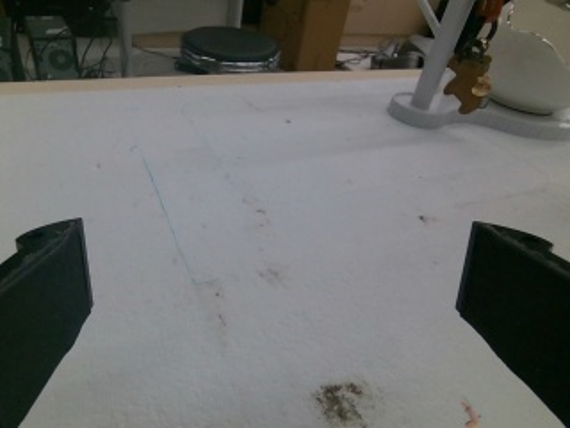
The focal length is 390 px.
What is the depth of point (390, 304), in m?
0.205
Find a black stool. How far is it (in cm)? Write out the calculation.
Pixel: (219, 49)
Endpoints: (182, 50), (278, 50)
Apparent size = 278 − 182 = 96 px
Real size ≈ 29.3 cm
Distance from the camera = focal length × real size / apparent size = 390 × 29.3 / 96 = 119.0 cm
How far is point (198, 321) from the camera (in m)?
0.184
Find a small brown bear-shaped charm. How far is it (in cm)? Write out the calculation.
Pixel: (469, 84)
Endpoints: (467, 57), (467, 113)
Apparent size = 113 − 57 = 56 px
Real size ≈ 5.1 cm
Distance from the camera = focal length × real size / apparent size = 390 × 5.1 / 56 = 35.5 cm
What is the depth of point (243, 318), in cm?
18.7
